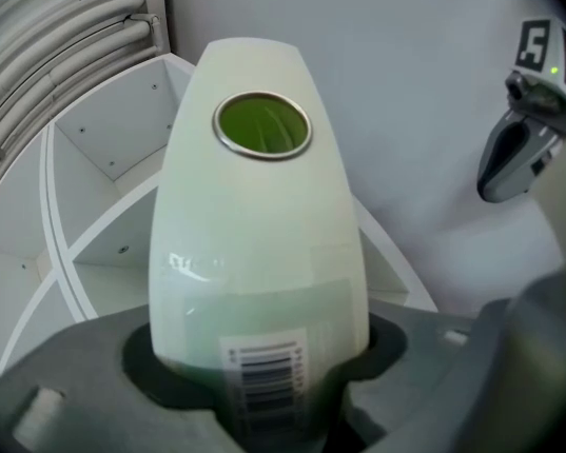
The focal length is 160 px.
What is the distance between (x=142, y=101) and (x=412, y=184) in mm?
727

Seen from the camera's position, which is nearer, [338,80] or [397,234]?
[338,80]

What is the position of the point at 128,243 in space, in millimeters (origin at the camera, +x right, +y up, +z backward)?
(-180, -23, -138)

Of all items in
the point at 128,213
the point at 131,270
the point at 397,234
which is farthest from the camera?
the point at 397,234

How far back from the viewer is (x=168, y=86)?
0.748ft

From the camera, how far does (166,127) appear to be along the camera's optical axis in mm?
316

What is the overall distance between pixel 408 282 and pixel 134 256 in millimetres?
367

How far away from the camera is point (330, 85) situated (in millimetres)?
357

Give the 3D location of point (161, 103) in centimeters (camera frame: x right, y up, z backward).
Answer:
(-28.1, 29.1, -25.3)

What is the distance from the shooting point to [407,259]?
1.866 feet

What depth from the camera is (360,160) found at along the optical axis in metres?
0.465

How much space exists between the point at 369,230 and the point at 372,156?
37.5cm

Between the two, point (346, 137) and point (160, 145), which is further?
point (346, 137)

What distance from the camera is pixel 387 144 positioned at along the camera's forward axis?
378 millimetres

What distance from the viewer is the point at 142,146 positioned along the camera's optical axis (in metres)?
0.302

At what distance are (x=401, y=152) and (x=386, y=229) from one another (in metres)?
0.297

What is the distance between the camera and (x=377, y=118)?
34.6 cm

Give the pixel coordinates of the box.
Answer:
[258,215]
